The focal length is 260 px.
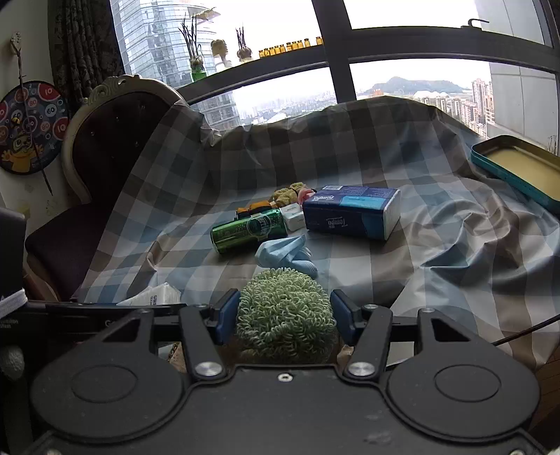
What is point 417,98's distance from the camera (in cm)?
82.8

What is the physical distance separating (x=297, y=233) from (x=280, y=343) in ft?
1.341

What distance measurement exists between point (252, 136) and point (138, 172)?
14.84 inches

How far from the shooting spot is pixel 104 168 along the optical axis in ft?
2.351

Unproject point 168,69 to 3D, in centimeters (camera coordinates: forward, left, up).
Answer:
(88.0, 50.5, 68.3)

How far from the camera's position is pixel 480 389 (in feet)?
0.133

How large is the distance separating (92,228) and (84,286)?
0.664 feet

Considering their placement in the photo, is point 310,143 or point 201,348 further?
point 310,143

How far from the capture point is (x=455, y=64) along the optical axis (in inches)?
29.56

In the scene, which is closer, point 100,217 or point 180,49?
point 100,217

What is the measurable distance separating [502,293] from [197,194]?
82.6cm

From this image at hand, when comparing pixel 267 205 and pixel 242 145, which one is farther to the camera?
pixel 242 145

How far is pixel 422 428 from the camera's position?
0.035 m

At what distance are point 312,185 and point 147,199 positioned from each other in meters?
0.500

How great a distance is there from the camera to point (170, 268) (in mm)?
511

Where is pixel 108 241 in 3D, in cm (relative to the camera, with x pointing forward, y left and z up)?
(63.1, 51.6, -3.0)

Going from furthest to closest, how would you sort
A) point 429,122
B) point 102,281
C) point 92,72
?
point 92,72 > point 429,122 > point 102,281

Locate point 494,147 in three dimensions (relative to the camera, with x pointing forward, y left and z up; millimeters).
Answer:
(534, -572, 232)

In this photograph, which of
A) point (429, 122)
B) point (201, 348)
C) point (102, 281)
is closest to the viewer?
point (201, 348)

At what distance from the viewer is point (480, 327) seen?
8.54 inches

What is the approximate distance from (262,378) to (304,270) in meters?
0.332

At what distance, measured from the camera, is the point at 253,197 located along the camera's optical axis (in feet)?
2.523

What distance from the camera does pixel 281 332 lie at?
0.106 m
